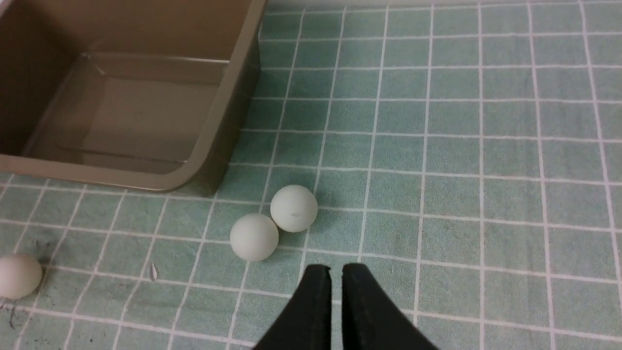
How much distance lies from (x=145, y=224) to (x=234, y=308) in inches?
4.97

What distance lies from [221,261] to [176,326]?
0.207 feet

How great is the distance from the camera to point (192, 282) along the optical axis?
38.2 cm

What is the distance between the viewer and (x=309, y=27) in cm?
49.2

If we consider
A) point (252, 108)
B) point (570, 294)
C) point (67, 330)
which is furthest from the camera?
point (252, 108)

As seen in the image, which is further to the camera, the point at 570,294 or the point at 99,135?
the point at 99,135

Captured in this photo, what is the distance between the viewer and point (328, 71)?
461 mm

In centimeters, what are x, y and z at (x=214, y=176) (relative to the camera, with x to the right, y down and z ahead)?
(-9.6, -0.6, 40.0)

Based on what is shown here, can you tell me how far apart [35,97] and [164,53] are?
0.154 meters

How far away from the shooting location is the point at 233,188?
41.7 cm

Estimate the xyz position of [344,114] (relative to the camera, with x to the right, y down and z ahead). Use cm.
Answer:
(2.4, -6.7, 43.2)

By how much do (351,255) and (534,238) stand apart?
0.145 meters

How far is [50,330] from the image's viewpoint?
0.389 meters

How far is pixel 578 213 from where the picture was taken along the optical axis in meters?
0.351

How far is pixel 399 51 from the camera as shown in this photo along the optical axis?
45.5 cm

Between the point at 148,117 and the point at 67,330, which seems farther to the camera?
the point at 148,117

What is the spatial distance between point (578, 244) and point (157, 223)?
0.359 meters

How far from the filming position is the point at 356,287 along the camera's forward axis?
0.326ft

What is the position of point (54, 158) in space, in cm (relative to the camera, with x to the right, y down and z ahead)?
(-28.7, -2.7, 47.9)

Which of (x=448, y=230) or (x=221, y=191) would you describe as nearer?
(x=448, y=230)

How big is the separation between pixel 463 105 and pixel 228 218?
0.242m

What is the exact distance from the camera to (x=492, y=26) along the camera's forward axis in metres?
0.447

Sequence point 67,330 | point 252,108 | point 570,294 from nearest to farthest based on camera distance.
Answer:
point 570,294 → point 67,330 → point 252,108
